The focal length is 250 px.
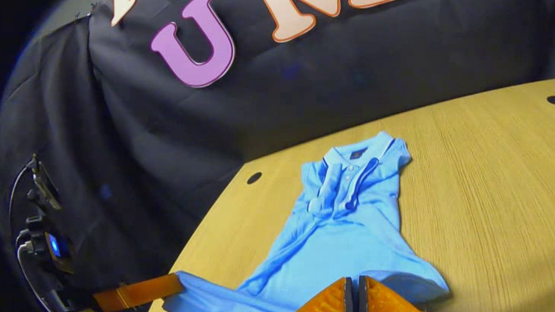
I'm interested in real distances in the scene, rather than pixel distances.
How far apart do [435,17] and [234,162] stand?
0.77m

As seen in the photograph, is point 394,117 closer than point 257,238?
No

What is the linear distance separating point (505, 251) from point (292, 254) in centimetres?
30.3

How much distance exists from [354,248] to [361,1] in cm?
56.8

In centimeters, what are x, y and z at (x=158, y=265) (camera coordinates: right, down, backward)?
(-54.5, 47.9, -84.4)

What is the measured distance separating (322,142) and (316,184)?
0.749 ft

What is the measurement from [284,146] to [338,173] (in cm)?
32.2

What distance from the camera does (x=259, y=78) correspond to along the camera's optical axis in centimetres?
63.0

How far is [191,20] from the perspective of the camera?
0.54 m

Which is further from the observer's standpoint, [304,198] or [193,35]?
[193,35]

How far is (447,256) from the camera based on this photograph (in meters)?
0.20

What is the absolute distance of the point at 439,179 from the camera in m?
0.31

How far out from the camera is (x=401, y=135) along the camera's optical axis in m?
0.48

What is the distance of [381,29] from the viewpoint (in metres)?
0.46

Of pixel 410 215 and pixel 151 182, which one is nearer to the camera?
pixel 410 215

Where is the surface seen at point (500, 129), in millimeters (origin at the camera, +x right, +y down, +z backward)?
(400, -70, -307)

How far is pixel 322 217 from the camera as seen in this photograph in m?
0.38

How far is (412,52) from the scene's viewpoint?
18.11 inches

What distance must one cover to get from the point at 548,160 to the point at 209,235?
726 mm

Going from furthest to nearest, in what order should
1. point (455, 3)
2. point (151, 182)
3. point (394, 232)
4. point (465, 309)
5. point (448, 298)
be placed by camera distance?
point (151, 182)
point (455, 3)
point (394, 232)
point (448, 298)
point (465, 309)

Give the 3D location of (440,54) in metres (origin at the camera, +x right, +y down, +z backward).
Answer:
(0.355, -0.290, -0.432)

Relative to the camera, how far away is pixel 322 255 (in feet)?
1.04

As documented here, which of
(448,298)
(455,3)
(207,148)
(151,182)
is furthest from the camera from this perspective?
(151,182)
